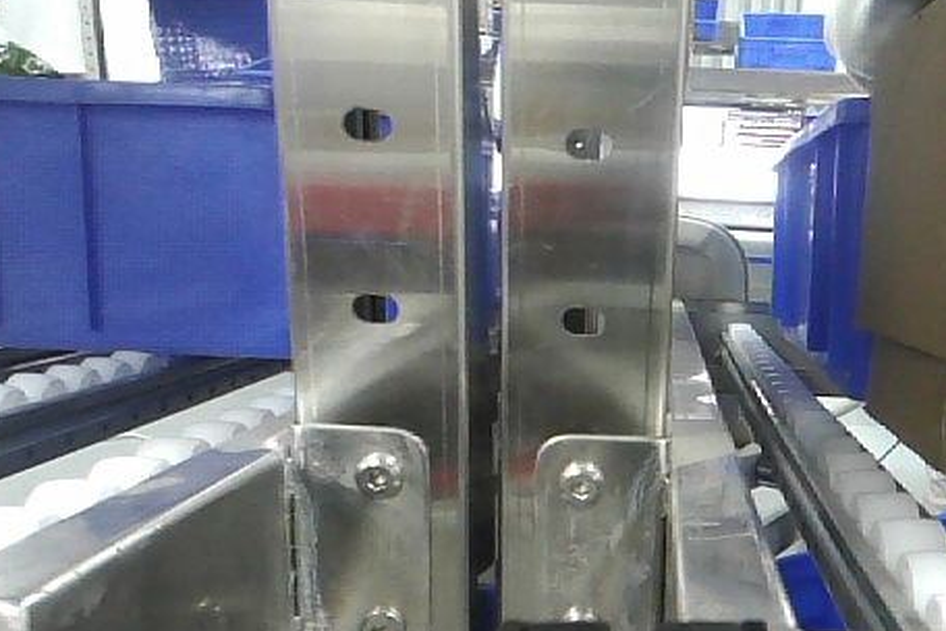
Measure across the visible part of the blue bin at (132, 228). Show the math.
True size ≈ 17.0 cm
Edge pixels: (128, 347), (137, 86)
Apparent size = √((137 − 128)² + (347 − 86)²) = 261 px
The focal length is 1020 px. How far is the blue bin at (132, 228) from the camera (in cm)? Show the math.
Distance = focal length × true size ÷ apparent size = 1020 × 17.0 ÷ 261 = 66.4 cm
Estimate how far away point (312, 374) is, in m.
0.283
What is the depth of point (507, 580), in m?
0.309
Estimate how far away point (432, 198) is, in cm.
27.6
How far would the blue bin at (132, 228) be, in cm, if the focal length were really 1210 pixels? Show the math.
Distance = focal length × true size ÷ apparent size = 1210 × 17.0 ÷ 261 = 78.8 cm
